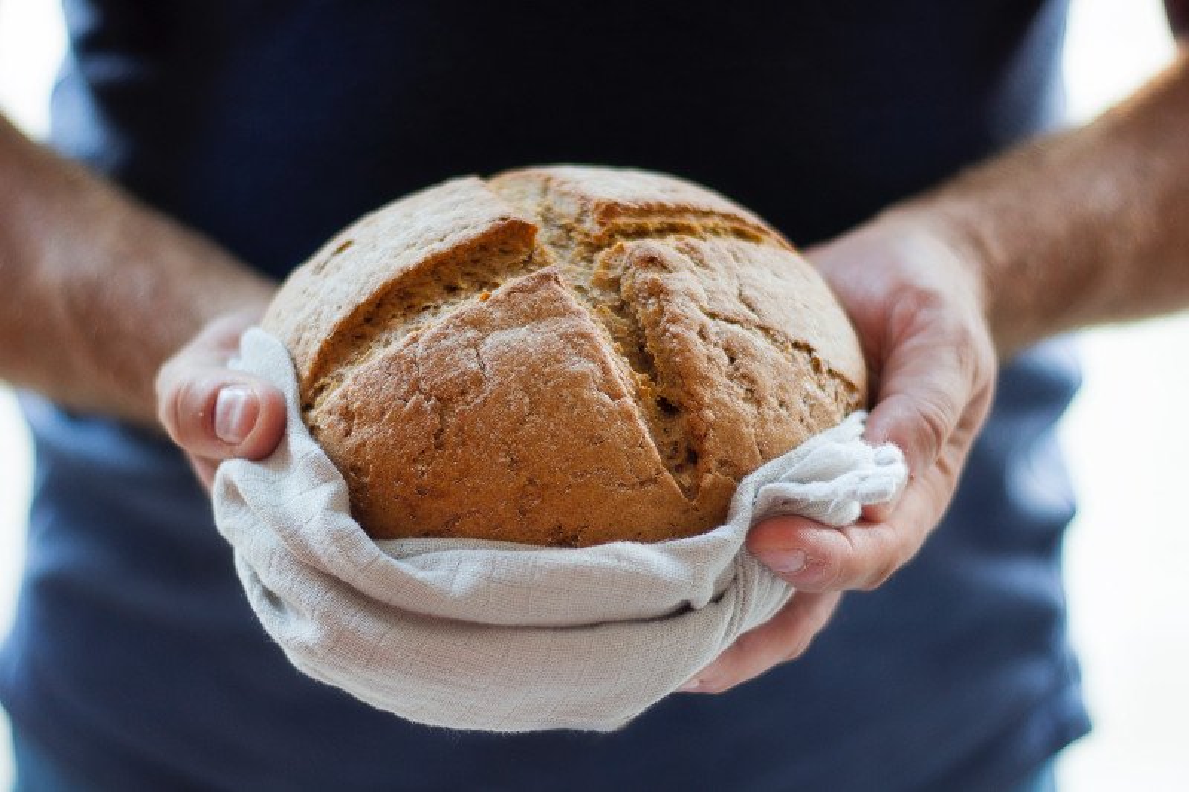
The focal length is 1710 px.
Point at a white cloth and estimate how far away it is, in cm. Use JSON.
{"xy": [512, 590], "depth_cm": 57.0}
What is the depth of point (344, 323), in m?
0.628
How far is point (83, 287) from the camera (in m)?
0.811
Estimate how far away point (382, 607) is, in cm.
58.3
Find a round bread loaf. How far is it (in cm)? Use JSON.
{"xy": [562, 358], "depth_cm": 59.5}
